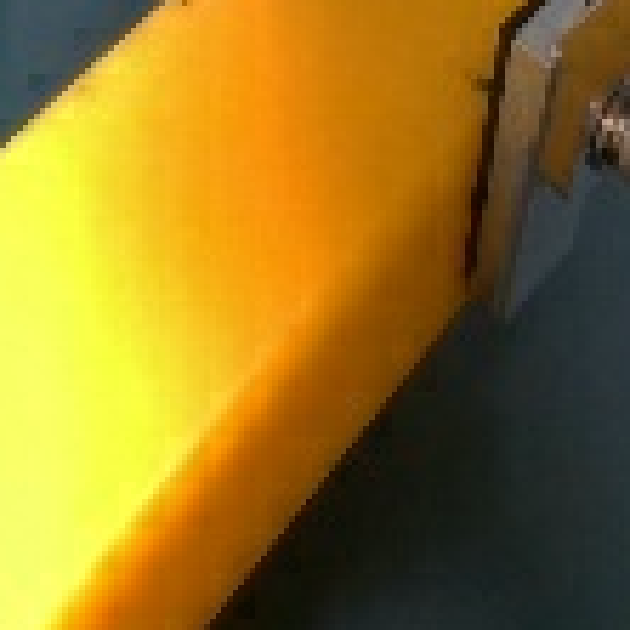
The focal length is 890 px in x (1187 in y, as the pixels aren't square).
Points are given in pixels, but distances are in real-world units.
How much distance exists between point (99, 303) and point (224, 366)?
17mm

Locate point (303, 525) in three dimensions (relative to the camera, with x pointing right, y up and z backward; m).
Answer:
(-0.002, -0.029, -0.163)

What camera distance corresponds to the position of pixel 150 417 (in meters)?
0.103

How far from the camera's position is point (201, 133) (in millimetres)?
119

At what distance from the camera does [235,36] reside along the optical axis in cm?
12.6

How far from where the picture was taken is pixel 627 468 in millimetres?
165

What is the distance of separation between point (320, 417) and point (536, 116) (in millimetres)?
40

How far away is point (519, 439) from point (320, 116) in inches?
2.86

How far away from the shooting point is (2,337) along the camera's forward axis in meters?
0.107

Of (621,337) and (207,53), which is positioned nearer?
(207,53)

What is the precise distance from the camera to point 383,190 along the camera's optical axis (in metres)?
0.115

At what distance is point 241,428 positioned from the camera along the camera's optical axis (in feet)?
0.343

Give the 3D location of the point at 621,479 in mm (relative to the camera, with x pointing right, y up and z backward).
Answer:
(57, -23, -164)

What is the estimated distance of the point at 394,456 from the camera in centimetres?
16.9

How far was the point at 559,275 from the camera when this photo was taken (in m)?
0.187

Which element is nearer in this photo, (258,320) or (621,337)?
(258,320)

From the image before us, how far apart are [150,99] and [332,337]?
0.036 metres

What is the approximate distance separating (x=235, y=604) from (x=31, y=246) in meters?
0.066

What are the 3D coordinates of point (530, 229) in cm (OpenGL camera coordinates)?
(2.9, 0.9, -12.0)
